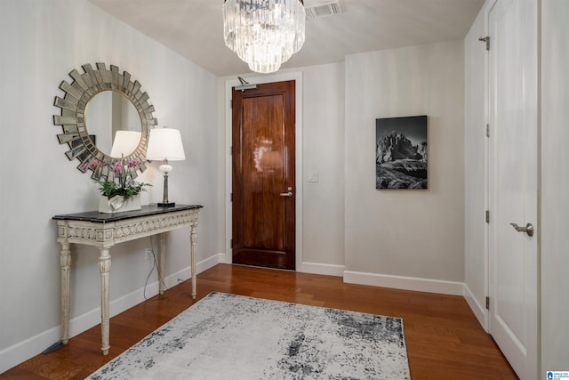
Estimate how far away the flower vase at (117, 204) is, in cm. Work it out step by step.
Endpoints: (98, 204), (141, 202)
Physical size ≈ 32.3 cm
Size in the image = √((141 - 98)² + (204 - 202)²) = 43 px
Focal length ≈ 290 px
Depth = focal length × physical size / size in the image = 290 × 32.3 / 43 = 217.8 cm
